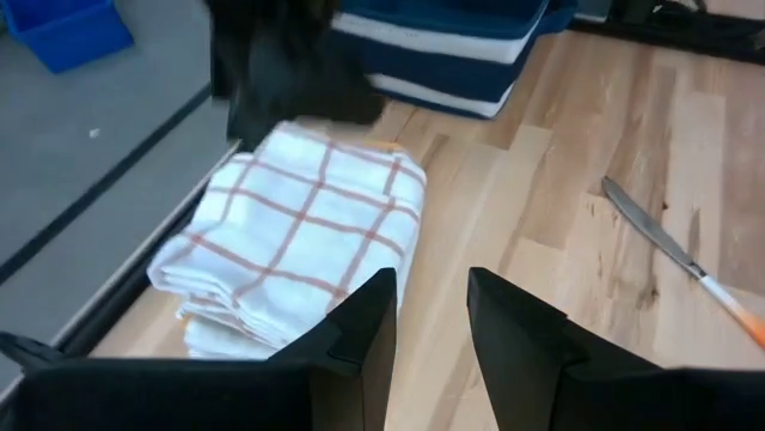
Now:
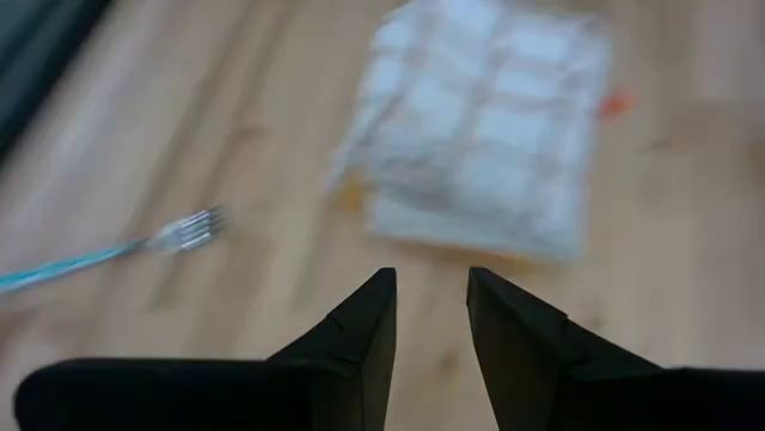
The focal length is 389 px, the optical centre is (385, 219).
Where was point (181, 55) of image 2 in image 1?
hidden
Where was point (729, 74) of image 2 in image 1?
out of view
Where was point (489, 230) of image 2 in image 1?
out of view
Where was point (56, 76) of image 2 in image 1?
hidden
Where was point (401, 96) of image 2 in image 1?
hidden
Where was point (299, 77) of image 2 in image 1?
[426, 268]
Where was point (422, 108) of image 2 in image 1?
hidden
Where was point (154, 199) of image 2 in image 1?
hidden
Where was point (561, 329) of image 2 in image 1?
on the gripper
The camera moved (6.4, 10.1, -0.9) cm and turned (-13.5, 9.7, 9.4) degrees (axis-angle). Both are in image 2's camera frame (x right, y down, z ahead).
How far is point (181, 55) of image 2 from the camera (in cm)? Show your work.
Match in image 1: hidden, so can't triangulate
Depth by eye ≈ 40.4 cm
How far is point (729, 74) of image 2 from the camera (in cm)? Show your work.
Match in image 1: out of view, so can't triangulate
Depth by eye ≈ 40.1 cm
